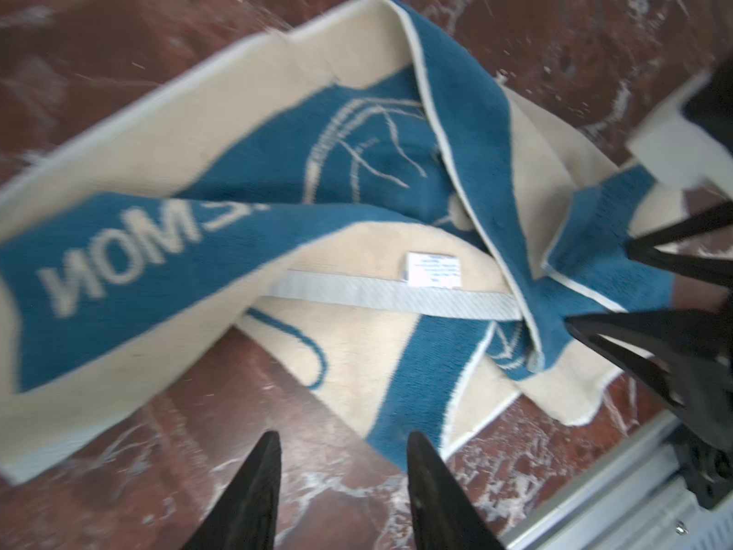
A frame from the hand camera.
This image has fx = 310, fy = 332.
**Seen from the camera, which is farther off, the spot at pixel (617, 122) or the spot at pixel (349, 171)?**
Of the two, the spot at pixel (617, 122) and the spot at pixel (349, 171), the farther is the spot at pixel (617, 122).

**Depth to the spot at pixel (509, 532), please. In centimeters, please.**
The distance between the lens and the spot at pixel (509, 532) is 24.7 cm.

**the depth at the spot at pixel (112, 247) in centimeters?**
The estimated depth of the spot at pixel (112, 247) from the camera is 15.3 cm.

**How far is the spot at pixel (384, 486) from me, looking through this camera in centimeters?**
Measured from the camera, the spot at pixel (384, 486) is 21.7 cm away.

**For the spot at pixel (114, 169) and the spot at pixel (485, 477), whose distance to the camera is larger?**
Between the spot at pixel (114, 169) and the spot at pixel (485, 477), the greater distance from the camera belongs to the spot at pixel (485, 477).

**What's the 3D distance the spot at pixel (384, 486) to the spot at pixel (617, 122) in centimeters?**
The spot at pixel (384, 486) and the spot at pixel (617, 122) are 36.1 cm apart.

**Estimate how far the spot at pixel (485, 477) lies from the spot at pixel (509, 532) in the physical scene. In centimeters, please.**
In the real scene, the spot at pixel (509, 532) and the spot at pixel (485, 477) are separated by 4.5 cm, point to point.

